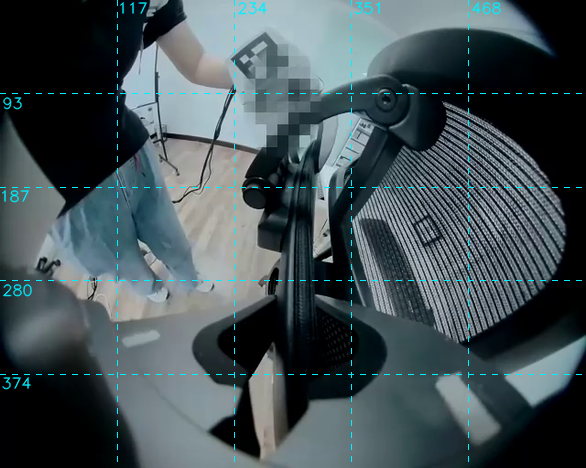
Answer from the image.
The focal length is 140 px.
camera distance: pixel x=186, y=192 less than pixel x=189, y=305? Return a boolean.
false
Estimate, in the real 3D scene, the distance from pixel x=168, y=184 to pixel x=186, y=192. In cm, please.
30.5 centimeters
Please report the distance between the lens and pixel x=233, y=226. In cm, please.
118.2 centimeters
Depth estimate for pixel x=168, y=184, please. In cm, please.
118.5 centimeters
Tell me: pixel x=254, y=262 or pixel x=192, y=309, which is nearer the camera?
pixel x=192, y=309
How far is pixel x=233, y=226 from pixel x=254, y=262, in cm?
39.2 centimeters
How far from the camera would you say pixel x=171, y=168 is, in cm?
131.6 centimeters
